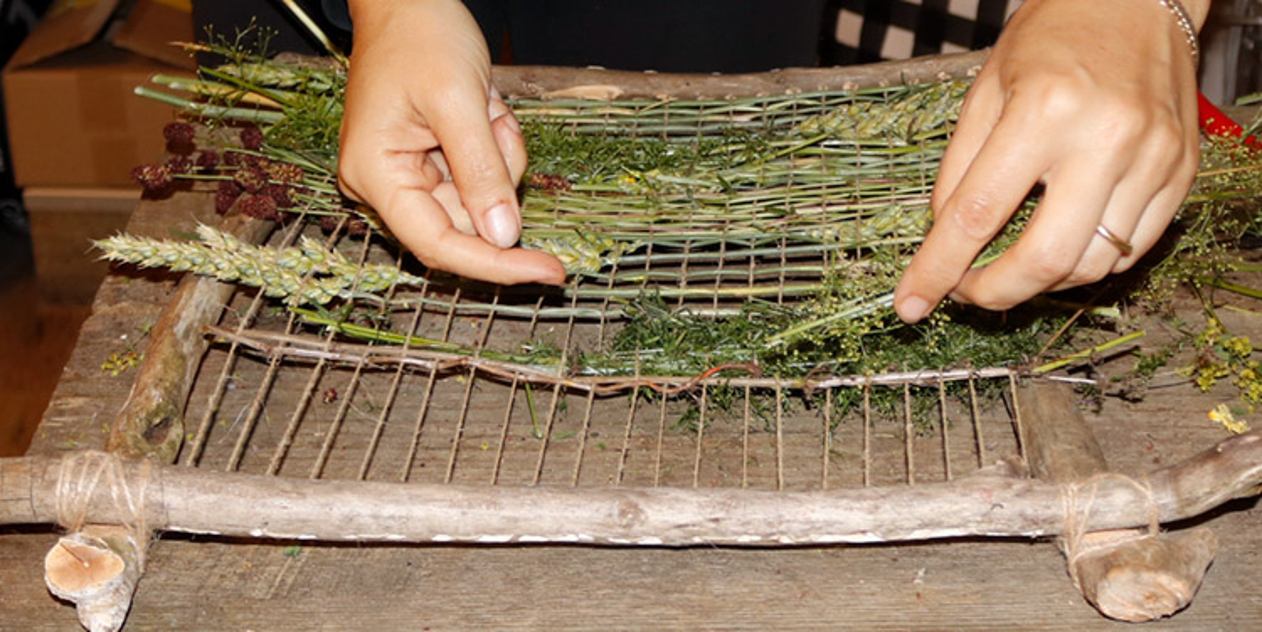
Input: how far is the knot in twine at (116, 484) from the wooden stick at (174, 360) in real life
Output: 10.8 cm.
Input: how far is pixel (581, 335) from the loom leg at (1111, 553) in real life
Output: 31.3 cm.
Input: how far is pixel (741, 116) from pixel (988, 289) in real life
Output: 32.5 cm.
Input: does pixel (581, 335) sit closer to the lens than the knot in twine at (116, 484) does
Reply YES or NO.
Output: NO.
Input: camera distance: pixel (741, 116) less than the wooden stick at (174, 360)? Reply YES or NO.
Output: NO.
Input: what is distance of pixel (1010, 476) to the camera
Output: 78.7 cm.
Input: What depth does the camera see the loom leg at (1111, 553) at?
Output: 77.6 cm.
